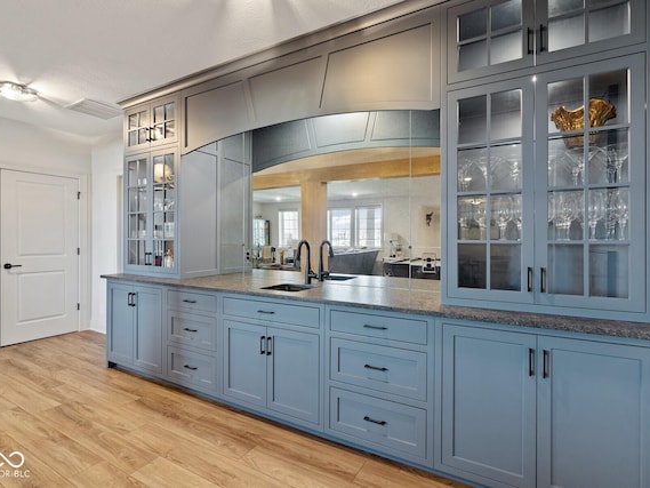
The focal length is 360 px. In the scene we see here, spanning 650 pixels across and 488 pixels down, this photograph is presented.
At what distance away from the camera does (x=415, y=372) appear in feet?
6.43

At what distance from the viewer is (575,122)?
1783mm

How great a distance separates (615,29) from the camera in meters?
1.66

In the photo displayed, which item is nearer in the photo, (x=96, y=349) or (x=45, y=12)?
(x=45, y=12)

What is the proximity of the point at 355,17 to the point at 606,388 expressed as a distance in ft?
7.91

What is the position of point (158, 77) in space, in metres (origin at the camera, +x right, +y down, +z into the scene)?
(-1.44, -1.44, 3.17)

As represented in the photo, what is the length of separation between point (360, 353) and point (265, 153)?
2260mm

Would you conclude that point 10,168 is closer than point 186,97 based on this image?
No

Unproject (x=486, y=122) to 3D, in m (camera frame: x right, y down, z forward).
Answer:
(0.89, -0.67, 1.96)

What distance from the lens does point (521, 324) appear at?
1.68 m

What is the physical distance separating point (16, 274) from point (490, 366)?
531cm

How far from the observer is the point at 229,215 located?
375 cm

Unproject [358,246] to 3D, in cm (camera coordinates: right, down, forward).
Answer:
(28, 2, 297)

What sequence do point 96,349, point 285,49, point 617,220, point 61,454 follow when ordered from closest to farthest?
point 617,220
point 61,454
point 285,49
point 96,349

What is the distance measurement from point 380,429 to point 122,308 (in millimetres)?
2724

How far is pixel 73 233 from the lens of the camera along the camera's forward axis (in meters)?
5.01

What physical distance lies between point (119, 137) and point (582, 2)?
5.08 metres

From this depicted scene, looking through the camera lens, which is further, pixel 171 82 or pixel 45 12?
pixel 171 82

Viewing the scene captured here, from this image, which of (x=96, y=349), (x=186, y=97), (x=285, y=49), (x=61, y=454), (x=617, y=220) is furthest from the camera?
(x=96, y=349)

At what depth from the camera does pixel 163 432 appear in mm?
2438

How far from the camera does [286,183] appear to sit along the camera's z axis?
11.3ft

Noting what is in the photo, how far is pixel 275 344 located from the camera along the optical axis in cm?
246

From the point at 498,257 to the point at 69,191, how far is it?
17.6 feet
